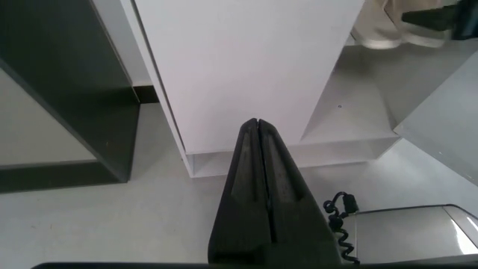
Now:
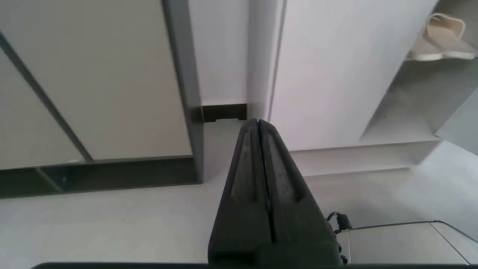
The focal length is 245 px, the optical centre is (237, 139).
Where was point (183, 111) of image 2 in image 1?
[51, 117]
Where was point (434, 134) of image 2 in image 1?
[392, 130]
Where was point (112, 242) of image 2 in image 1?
[16, 252]
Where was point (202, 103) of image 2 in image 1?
[132, 83]
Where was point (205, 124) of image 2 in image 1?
[141, 106]
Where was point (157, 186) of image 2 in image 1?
[74, 186]
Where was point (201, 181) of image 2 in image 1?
[126, 180]
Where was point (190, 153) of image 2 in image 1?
[91, 158]
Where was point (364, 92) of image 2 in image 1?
[289, 89]
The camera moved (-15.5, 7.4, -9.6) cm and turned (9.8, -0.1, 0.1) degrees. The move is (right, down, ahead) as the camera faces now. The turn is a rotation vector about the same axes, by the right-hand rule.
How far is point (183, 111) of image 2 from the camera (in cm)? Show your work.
Same point in image 1: (51, 117)
Lens distortion: small
With the camera's turn undone = (51, 117) rotated by (-9.8, 0.1, -0.1) degrees = (52, 159)
Disparity in x = 52 - 183 = -131 px
Pixels from centre = 52 - 237 = -185 px
Depth = (focal length * move right - pixels from centre * move ahead) / disparity = (245 * (-15.5) - (-185) * (-9.6)) / (-131) = (-3797.5 - 1776) / (-131) = -5573.5 / (-131) = 42.5 cm
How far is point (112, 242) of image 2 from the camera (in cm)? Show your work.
Same point in image 1: (16, 252)
Lens distortion: small
With the camera's turn undone = (16, 252) rotated by (-9.8, 0.1, -0.1) degrees = (-6, 308)
Disparity in x = -6 - 112 = -118 px
Pixels from centre = -6 - 237 = -243 px
Depth = (focal length * move right - pixels from centre * move ahead) / disparity = (245 * (-15.5) - (-243) * (-9.6)) / (-118) = (-3797.5 - 2332.8) / (-118) = -6130.3 / (-118) = 52.0 cm
